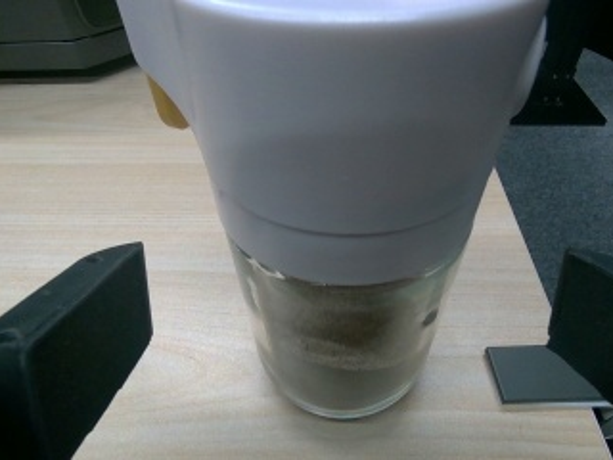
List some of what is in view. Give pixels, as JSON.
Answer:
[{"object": "glass", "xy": [349, 336]}]

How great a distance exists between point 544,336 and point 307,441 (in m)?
0.10

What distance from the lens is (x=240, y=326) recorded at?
16.2cm

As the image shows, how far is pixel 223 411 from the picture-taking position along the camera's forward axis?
0.14 metres

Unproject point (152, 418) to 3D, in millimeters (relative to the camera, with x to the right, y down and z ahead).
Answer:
(-51, 63, 138)

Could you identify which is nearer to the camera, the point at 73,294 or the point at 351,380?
the point at 73,294

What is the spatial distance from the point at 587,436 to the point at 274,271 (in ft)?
0.39

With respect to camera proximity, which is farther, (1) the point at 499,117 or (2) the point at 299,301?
(2) the point at 299,301

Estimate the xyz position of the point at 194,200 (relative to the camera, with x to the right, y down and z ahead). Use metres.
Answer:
(-0.059, -0.015, 0.218)

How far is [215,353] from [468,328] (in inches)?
3.75

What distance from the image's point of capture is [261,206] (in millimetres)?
69

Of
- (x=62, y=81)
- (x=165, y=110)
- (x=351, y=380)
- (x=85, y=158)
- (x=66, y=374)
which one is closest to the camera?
(x=66, y=374)

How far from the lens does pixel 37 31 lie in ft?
1.00

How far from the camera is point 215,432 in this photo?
0.441 feet

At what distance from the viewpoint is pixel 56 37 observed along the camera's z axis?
1.007 feet

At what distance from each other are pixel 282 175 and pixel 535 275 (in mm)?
151

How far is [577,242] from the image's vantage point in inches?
41.94

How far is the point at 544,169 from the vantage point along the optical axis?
127.7cm
